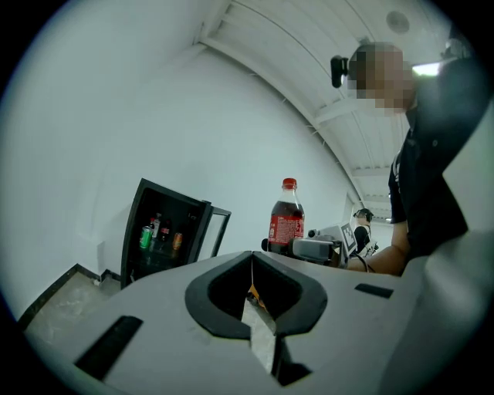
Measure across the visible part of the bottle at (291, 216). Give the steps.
True size ≈ 5.4 cm
Edge pixels: (271, 215), (304, 217)
Size in pixels = √((304 − 271)² + (217 − 215)²) = 33 px
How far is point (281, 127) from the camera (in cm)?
134.7
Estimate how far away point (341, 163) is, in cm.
203.6
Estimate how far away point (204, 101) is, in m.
0.89
